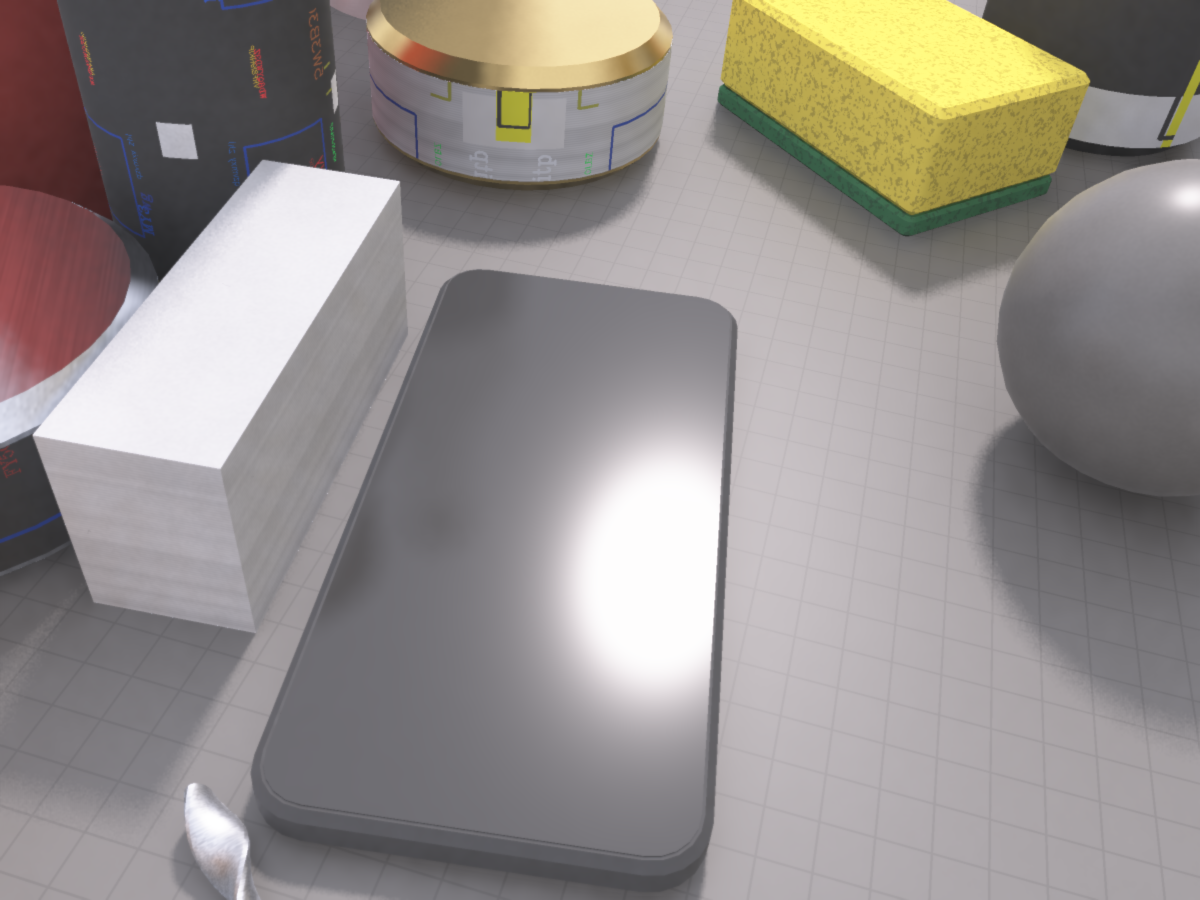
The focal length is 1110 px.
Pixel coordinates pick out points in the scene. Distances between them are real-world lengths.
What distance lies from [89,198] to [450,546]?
0.470 feet

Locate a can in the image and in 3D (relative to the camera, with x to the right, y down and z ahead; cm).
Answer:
[519,86], at (-2.0, -9.1, 28.0)

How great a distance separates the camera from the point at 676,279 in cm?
27.8

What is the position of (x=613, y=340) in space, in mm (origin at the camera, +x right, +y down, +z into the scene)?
(3, -24, 244)

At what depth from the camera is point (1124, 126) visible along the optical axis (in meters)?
0.33

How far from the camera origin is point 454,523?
7.89 inches

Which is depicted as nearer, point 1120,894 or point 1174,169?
point 1120,894

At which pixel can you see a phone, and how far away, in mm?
(526, 597), 189 mm

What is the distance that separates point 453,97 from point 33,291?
12.4 cm

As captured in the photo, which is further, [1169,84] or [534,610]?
[1169,84]

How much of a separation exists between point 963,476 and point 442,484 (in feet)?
0.35

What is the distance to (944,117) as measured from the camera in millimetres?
277

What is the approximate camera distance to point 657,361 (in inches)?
9.42

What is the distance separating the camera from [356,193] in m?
0.22

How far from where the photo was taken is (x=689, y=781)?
0.17 m

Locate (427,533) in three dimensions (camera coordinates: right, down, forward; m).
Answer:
(-0.031, 0.015, 0.198)

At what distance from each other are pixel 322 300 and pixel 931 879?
0.14 meters

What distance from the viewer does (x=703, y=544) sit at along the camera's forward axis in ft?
0.66

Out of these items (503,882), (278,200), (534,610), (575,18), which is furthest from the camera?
(575,18)
